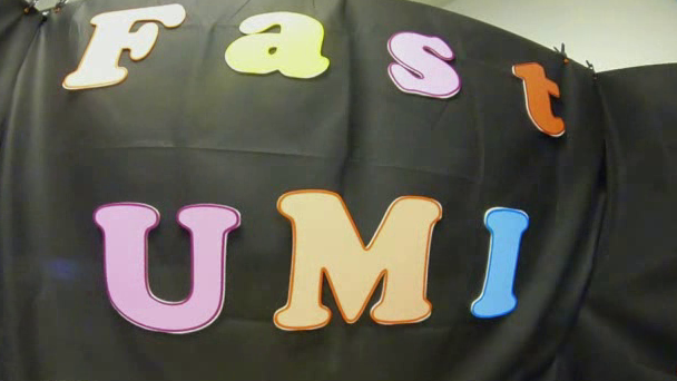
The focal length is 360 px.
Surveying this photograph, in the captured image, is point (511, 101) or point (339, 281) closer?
point (339, 281)

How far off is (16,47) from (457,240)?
1.230 meters

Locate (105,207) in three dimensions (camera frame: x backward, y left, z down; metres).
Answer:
(-0.608, 0.464, 0.017)

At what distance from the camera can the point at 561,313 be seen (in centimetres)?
80.6

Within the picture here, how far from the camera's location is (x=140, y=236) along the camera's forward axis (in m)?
0.614

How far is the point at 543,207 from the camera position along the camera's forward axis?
0.822 m

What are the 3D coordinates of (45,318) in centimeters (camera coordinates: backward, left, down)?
(-52.2, 62.5, 27.7)

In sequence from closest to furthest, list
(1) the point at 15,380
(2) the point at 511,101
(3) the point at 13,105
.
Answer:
(1) the point at 15,380
(3) the point at 13,105
(2) the point at 511,101

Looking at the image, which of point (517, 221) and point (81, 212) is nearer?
point (81, 212)

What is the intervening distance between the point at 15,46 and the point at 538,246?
147.4 centimetres

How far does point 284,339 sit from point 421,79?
71.9cm

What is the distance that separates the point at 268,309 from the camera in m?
0.641

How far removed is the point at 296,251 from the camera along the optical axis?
65.5 centimetres

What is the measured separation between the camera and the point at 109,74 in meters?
0.663

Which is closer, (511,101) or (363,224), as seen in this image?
(363,224)

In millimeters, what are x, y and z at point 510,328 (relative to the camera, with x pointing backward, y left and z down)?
(-760, -450, 352)

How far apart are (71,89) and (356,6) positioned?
728 mm

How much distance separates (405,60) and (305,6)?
0.943 ft

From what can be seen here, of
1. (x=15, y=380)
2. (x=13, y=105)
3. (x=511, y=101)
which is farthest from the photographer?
(x=511, y=101)

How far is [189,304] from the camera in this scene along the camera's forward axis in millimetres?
613

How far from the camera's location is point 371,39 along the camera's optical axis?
2.628 ft

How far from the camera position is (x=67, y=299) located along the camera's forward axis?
0.550 metres

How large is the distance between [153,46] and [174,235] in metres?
0.518
